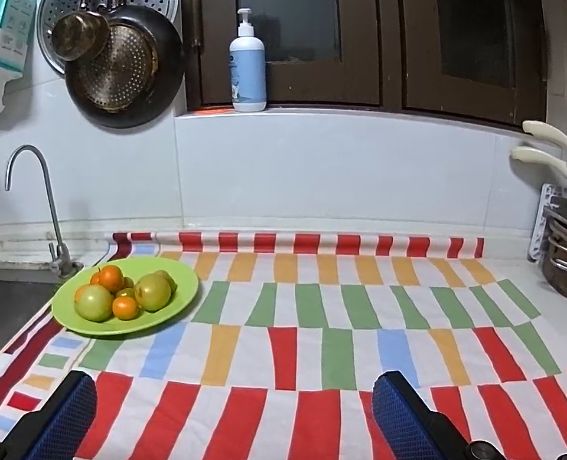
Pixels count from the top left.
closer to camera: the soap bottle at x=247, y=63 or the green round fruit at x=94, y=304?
the green round fruit
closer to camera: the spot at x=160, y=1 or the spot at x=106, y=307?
the spot at x=106, y=307
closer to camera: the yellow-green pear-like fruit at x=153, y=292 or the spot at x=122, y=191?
the yellow-green pear-like fruit at x=153, y=292
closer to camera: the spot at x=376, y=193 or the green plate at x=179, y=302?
the green plate at x=179, y=302
